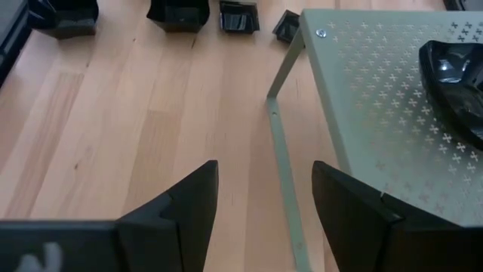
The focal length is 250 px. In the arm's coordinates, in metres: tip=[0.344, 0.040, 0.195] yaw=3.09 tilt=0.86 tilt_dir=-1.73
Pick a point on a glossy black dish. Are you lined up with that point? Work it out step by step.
Glossy black dish: at (456, 75)
Going straight down, the gripper lands at: (227, 232)
Gap right in the picture ≈ 0.154 m
Gap up in the picture ≈ 0.091 m
Picture right, in the arm's axes = (cos(yaw), sin(yaw)) = (cos(3.09), sin(3.09)) = (-0.999, 0.052)
Picture up, in the arm's axes = (-sin(yaw), cos(yaw)) = (-0.052, -0.999)
Move = gap right × picture right + gap up × picture up = 0.154 × (-0.999, 0.052) + 0.091 × (-0.052, -0.999) = (-0.159, -0.083) m
Target = tip + move = (0.344, 0.040) + (-0.159, -0.083) = (0.185, -0.043) m
Length of the move = √((-0.159)² + (-0.083)²) = 0.179 m
Lined up (within 0.02 m)? 0.179 ≥ 0.02, so no
